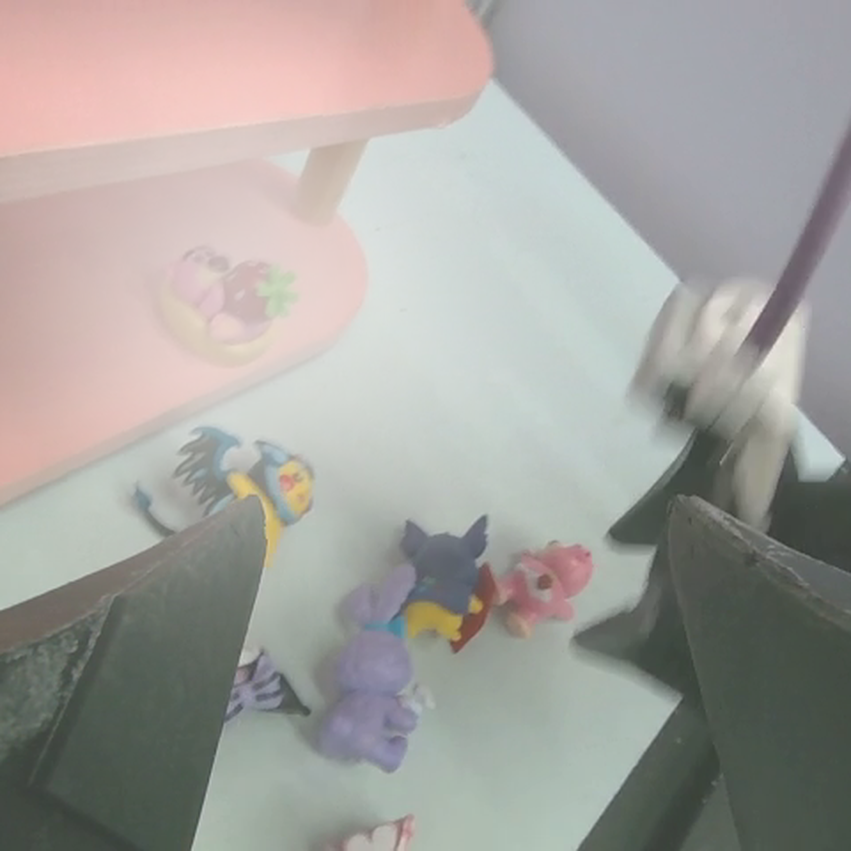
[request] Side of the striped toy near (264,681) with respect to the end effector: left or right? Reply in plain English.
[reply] Going by the photo, left.
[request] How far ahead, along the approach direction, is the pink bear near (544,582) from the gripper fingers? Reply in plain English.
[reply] About 9.8 centimetres.
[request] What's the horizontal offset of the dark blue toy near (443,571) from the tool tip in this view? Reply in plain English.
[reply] 1.1 centimetres left, more or less.
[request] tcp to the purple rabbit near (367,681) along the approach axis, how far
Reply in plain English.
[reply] I'd say 2.5 centimetres.
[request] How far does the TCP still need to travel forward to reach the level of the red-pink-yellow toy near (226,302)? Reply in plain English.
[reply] Something like 18.4 centimetres.
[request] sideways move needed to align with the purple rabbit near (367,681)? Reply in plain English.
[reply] Should be 4.2 centimetres left.
